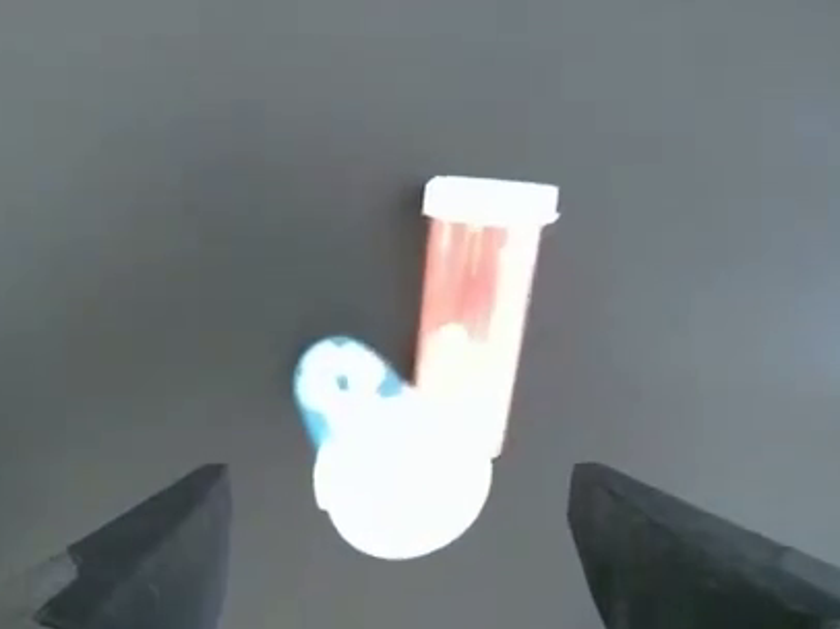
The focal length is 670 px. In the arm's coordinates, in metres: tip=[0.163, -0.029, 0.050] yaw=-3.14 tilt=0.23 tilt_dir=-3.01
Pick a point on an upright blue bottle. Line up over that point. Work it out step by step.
Upright blue bottle: at (383, 447)
Spot straight below the gripper: (398, 495)
Gap right in the picture ~ -0.003 m
Gap up in the picture ~ 0.010 m
Picture right, in the arm's axes = (cos(yaw), sin(yaw)) = (cos(-3.14), sin(-3.14)) = (-1.000, -0.002)
Picture up, in the arm's axes = (-sin(yaw), cos(yaw)) = (0.002, -1.000)
Move = gap right * picture right + gap up * picture up = -0.003 * (-1.000, -0.002) + 0.010 * (0.002, -1.000) = (0.003, -0.010) m
Target = tip + move = (0.163, -0.029) + (0.003, -0.010) = (0.166, -0.039) m
Length of the move = sqrt(0.003**2 + (-0.010)**2) = 0.010 m
Already lined up (within 0.02 m)? 0.010 < 0.02, so yes
